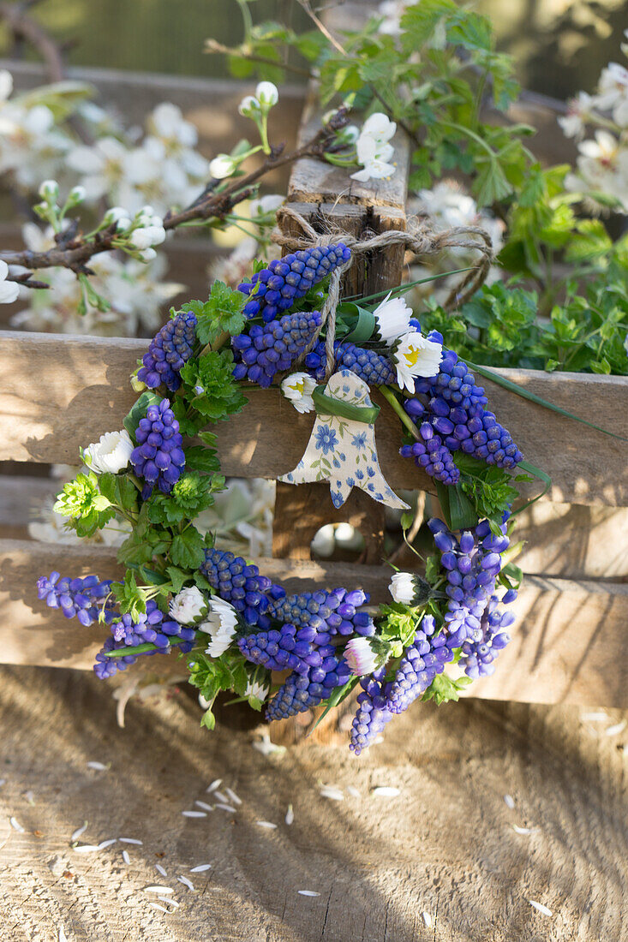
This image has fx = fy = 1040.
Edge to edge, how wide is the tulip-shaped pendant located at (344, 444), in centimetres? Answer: Roughly 5.5 cm
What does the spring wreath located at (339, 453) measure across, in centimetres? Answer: Roughly 20.5 cm
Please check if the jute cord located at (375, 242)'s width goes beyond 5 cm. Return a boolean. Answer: True
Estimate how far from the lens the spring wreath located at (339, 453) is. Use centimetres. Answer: Roughly 43.1 cm
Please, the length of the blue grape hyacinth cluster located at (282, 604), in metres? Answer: Roughly 0.078 m
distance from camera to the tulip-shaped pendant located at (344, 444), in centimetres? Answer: Roughly 42.9 cm
